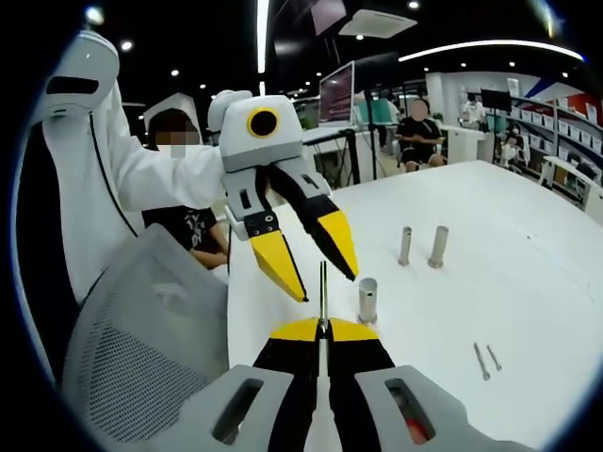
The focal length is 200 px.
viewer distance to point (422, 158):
189.3 cm
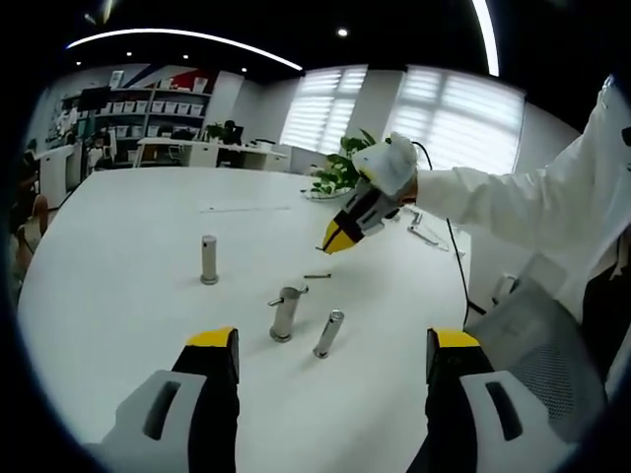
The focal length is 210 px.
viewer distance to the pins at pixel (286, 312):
19.4 cm
